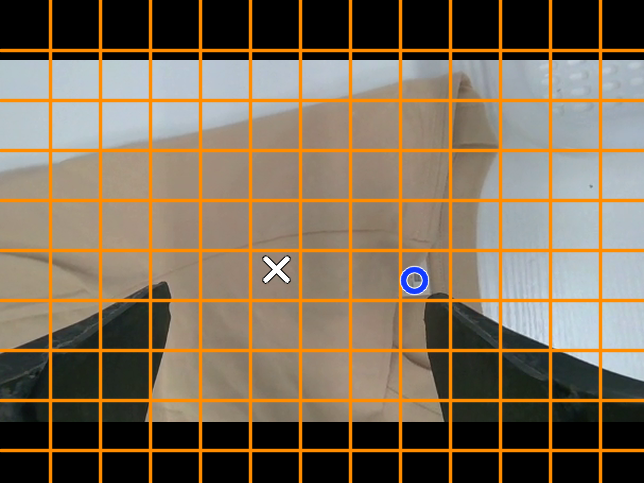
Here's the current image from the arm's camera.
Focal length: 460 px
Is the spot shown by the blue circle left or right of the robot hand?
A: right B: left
A
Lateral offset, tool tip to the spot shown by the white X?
1.6 centimeters to the left.
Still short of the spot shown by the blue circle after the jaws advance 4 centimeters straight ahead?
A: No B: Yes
B
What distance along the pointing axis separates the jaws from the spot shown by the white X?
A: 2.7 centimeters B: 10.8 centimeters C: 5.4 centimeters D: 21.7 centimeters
B
